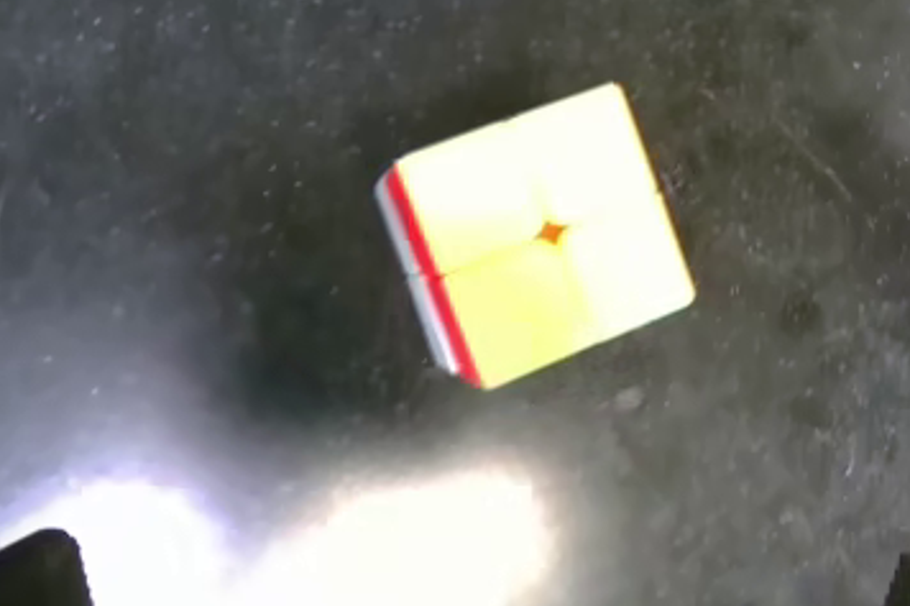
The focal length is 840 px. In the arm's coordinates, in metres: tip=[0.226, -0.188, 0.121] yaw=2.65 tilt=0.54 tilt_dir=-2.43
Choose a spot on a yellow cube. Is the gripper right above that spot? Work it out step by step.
Yellow cube: at (538, 233)
Going straight down, the gripper lands at: (394, 418)
Offset right in the picture ≈ 0.024 m
Offset up in the picture ≈ 0.045 m
Picture right, in the arm's axes = (cos(yaw), sin(yaw)) = (cos(2.65), sin(2.65)) = (-0.882, 0.472)
Picture up, in the arm's axes = (-sin(yaw), cos(yaw)) = (-0.472, -0.882)
Move = offset right × picture right + offset up × picture up = 0.024 × (-0.882, 0.472) + 0.045 × (-0.472, -0.882) = (-0.042, -0.028) m
Target = tip + move = (0.226, -0.188) + (-0.042, -0.028) = (0.184, -0.216) m
Length of the move = √((-0.042)² + (-0.028)²) = 0.050 m
Lined up (within 0.02 m)? 0.050 ≥ 0.02, so no
